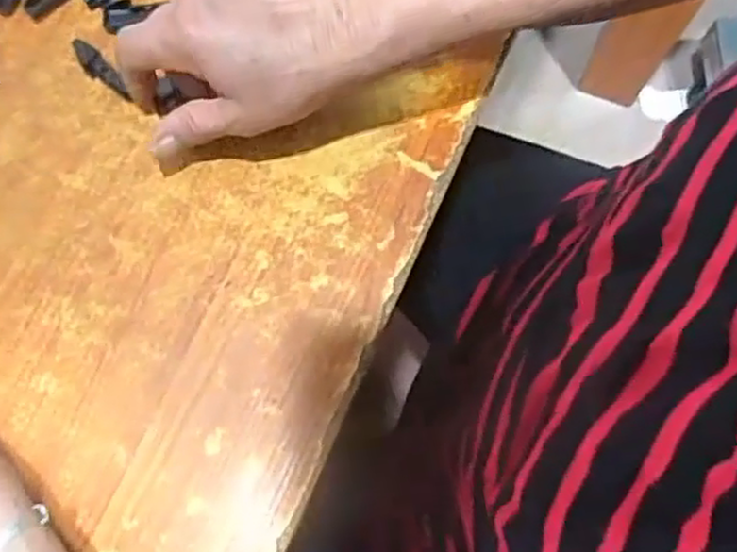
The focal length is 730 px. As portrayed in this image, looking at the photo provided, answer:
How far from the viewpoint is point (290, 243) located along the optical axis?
0.402 m

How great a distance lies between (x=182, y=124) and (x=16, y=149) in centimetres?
11.6

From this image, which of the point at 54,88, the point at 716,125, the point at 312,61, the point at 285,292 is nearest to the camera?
the point at 716,125

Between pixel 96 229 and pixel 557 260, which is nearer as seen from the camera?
pixel 557 260

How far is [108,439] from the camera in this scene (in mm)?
369

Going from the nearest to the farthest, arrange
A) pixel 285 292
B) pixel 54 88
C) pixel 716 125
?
pixel 716 125, pixel 285 292, pixel 54 88

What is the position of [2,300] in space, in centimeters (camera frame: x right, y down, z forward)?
(-20.3, 1.4, 39.1)

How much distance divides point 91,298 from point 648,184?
0.282m

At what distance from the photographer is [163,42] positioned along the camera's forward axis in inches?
13.81

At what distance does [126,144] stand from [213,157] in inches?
2.08

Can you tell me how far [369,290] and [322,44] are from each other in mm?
128

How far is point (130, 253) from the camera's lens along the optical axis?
40.0cm

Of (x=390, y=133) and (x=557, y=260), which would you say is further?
(x=390, y=133)

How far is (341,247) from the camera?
401mm

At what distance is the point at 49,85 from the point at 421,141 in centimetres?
22.8

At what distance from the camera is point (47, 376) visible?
377 mm

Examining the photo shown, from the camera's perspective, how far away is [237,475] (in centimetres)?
36.3

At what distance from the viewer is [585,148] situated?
3.610 ft

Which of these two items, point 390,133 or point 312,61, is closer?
point 312,61

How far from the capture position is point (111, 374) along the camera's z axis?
37.8 centimetres

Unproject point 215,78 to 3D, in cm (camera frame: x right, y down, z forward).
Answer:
(-7.5, -9.7, 35.5)

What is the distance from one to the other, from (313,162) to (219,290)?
90mm

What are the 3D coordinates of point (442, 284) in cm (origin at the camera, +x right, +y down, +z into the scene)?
(5.7, 0.6, 58.4)
